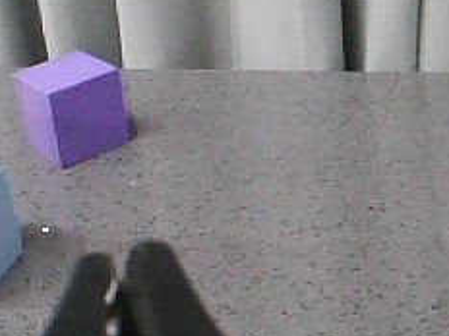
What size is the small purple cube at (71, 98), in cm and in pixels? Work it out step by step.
Physical size ≈ 7.7 cm
Edge pixels: (58, 58), (91, 155)
Apparent size = √((91 − 58)² + (155 − 58)²) = 102 px
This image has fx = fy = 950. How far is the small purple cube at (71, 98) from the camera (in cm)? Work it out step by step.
Distance from the camera = focal length × physical size / apparent size = 950 × 7.7 / 102 = 71.7 cm
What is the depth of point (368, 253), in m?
0.54
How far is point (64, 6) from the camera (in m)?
0.87
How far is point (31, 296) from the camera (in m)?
0.54
